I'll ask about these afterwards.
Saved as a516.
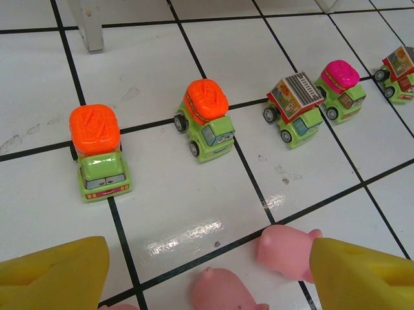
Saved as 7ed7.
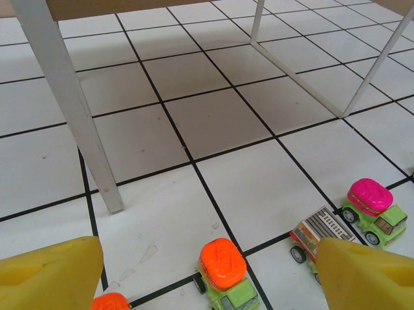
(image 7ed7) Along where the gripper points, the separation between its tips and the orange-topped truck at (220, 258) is 4.7 centimetres.
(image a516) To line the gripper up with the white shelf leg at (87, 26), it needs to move 8.4 centimetres left.
